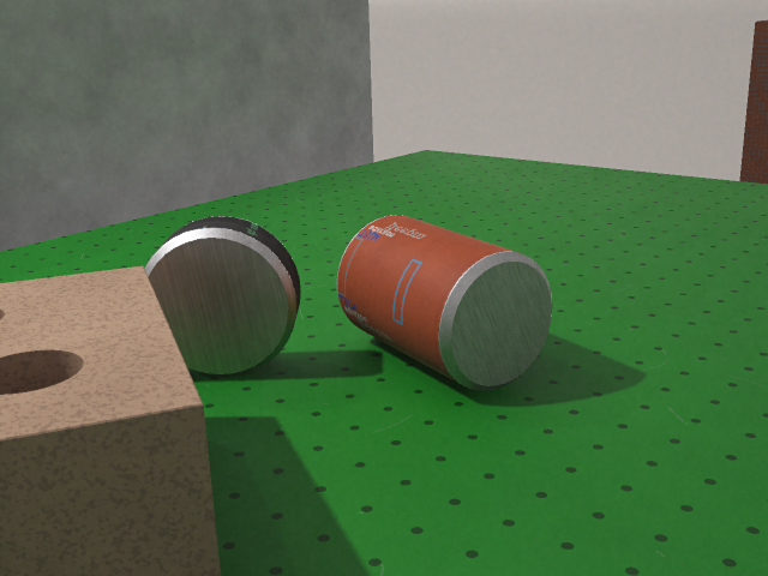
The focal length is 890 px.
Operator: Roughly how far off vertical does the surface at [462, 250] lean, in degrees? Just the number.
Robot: 77
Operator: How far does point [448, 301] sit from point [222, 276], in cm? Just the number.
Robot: 12
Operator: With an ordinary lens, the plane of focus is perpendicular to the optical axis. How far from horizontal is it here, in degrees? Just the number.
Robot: 72
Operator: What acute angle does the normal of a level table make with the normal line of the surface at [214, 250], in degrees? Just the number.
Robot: 90
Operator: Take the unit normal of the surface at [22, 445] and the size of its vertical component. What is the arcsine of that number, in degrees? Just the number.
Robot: 0
